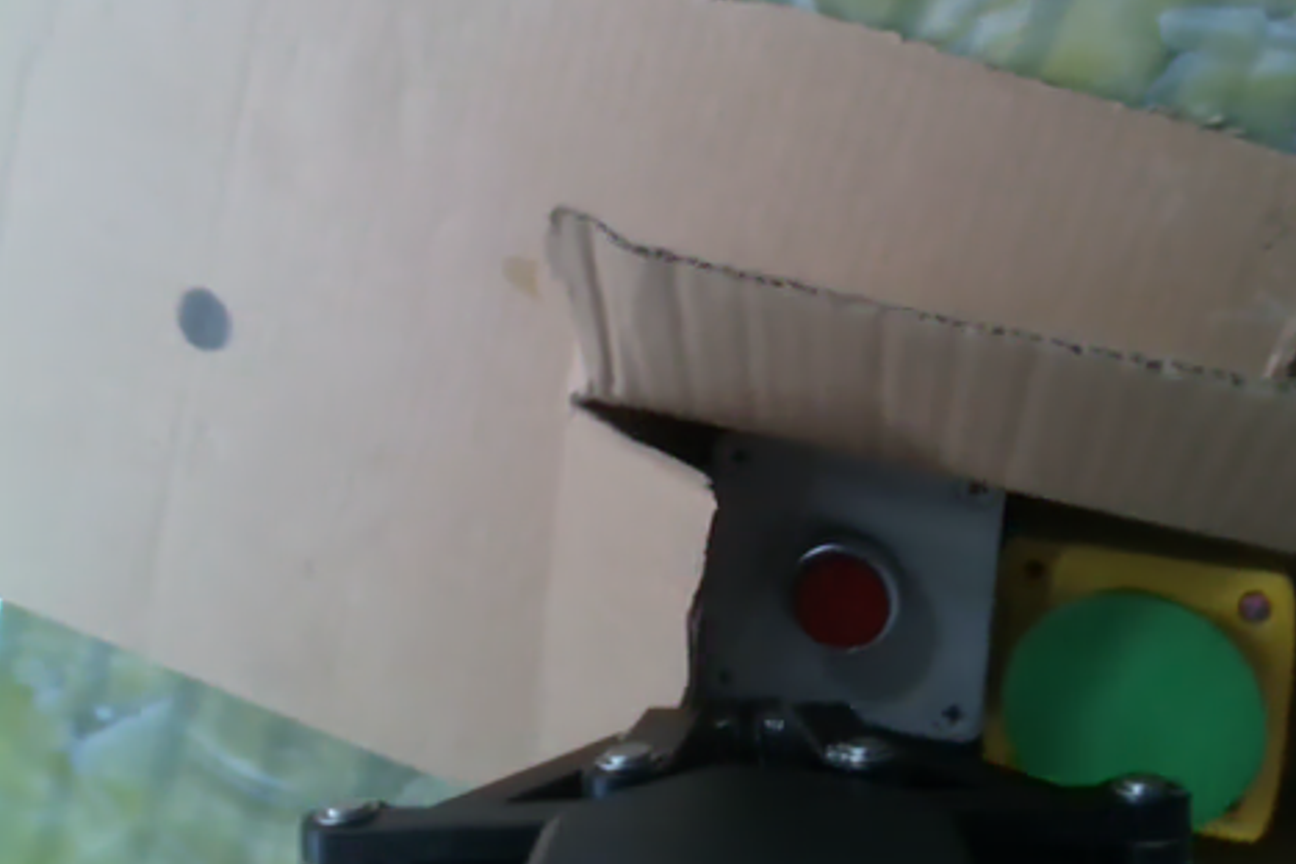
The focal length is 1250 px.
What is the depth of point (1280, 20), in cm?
34.8
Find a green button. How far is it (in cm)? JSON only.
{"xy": [1128, 682], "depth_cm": 28.7}
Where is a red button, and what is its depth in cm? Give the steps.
Location: (837, 585)
Edge pixels: (793, 600), (890, 600)
Size in pixels = 890 - 793 = 97 px
Physical size ≈ 2.2 cm
Distance = focal length * physical size / size in pixels = 1250 * 2.2 / 97 = 28.4 cm
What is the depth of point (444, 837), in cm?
12.1
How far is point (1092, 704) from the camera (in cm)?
28.9
